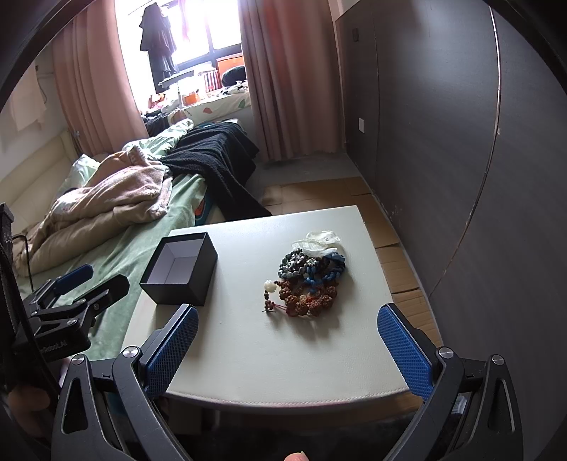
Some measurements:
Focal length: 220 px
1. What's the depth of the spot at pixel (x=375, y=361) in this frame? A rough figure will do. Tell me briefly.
The z-distance from the camera to the spot at pixel (x=375, y=361) is 223 mm.
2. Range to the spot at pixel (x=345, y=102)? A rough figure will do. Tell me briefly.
The spot at pixel (x=345, y=102) has a depth from the camera of 1376 mm.
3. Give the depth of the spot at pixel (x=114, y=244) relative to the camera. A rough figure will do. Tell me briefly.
In this image, the depth of the spot at pixel (x=114, y=244) is roughly 491 mm.
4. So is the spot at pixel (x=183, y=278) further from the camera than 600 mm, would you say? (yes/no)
no
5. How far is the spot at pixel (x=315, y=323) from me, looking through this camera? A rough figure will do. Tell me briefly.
The spot at pixel (x=315, y=323) appears at a camera distance of 280 mm.
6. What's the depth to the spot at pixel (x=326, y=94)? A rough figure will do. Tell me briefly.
From where the picture was taken, the spot at pixel (x=326, y=94) is about 1296 mm away.
